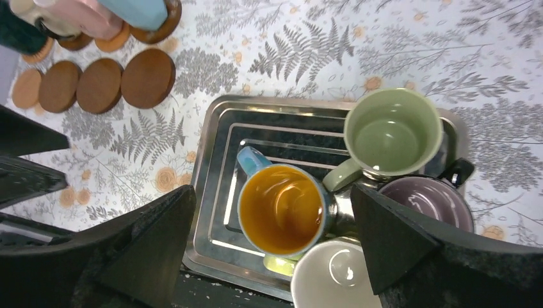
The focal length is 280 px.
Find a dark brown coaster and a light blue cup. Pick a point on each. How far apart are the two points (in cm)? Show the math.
Dark brown coaster: pixel (98, 86), depth ≈ 51.0 cm
Light blue cup: pixel (280, 242), depth ≈ 28.3 cm
Difference in the image plane ≈ 39.7 cm
Depth difference = 51.0 - 28.3 = 22.7 cm
Distance = √(difference in the image plane² + depth difference²) = √(39.7² + 22.7²) = 45.7 cm
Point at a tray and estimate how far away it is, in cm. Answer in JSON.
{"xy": [291, 128], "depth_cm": 38.9}
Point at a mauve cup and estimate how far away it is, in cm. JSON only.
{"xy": [426, 194], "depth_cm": 25.2}
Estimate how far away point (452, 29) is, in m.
0.347
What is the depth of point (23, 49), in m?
0.574
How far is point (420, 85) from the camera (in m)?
0.348
